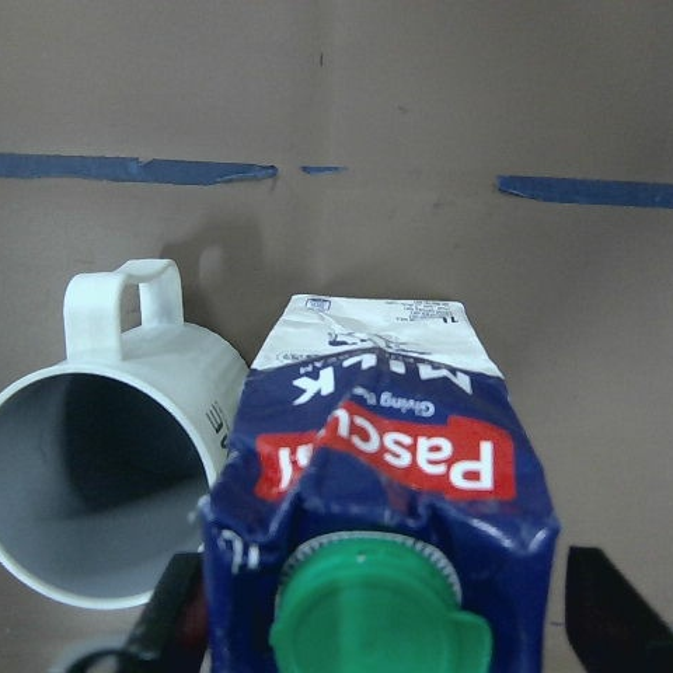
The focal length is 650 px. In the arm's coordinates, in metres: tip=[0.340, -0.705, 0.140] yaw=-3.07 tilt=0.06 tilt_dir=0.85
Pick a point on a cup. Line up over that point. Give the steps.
Cup: at (97, 454)
Going straight down, the gripper lands at: (375, 416)
Error right in the picture ≈ -0.118 m
Error up in the picture ≈ -0.008 m
Picture right, in the arm's axes = (cos(yaw), sin(yaw)) = (cos(-3.07), sin(-3.07)) = (-0.997, -0.072)
Picture up, in the arm's axes = (-sin(yaw), cos(yaw)) = (0.072, -0.997)
Move = error right × picture right + error up × picture up = -0.118 × (-0.997, -0.072) + (-0.008) × (0.072, -0.997) = (0.117, 0.016) m
Target = tip + move = (0.340, -0.705) + (0.117, 0.016) = (0.457, -0.689) m
Length of the move = √(0.117² + 0.016²) = 0.118 m
Lined up before the move (within 0.02 m)? 0.118 ≥ 0.02, so no
